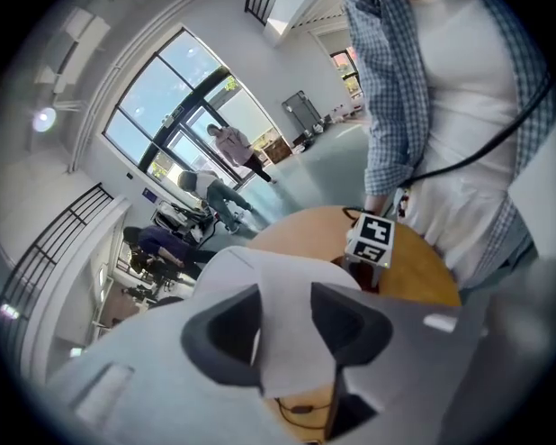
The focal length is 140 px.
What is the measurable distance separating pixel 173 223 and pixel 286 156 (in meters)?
3.461

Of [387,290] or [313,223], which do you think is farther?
[313,223]

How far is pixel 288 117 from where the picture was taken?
2.515 m

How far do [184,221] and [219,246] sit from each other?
1.617 metres

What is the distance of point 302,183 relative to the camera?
201.1cm

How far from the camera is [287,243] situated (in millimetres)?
576

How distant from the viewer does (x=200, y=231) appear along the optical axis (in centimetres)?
342.4

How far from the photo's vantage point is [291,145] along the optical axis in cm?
291.4

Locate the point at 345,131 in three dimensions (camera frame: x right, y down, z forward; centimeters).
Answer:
(130.8, -175.9, 213.4)

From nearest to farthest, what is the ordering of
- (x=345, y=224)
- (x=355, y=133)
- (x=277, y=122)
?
(x=345, y=224) < (x=355, y=133) < (x=277, y=122)

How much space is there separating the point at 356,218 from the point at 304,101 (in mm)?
3245

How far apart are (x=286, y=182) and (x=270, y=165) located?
3.864ft

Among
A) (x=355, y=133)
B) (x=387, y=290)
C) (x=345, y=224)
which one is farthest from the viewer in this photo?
(x=355, y=133)

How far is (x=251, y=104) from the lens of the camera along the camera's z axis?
2.418m

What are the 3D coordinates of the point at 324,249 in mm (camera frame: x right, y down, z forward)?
(162, 94, 457)

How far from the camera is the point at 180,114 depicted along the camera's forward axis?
6.887 ft

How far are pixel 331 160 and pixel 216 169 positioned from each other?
106.62 inches

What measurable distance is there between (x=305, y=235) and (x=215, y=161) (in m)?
3.283

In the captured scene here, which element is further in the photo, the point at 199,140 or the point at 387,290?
the point at 199,140

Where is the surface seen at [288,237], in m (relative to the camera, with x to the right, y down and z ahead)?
(0.046, 0.066, 0.590)

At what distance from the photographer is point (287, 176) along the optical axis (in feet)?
7.859

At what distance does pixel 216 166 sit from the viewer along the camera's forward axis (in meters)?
3.064

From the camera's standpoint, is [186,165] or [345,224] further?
[186,165]
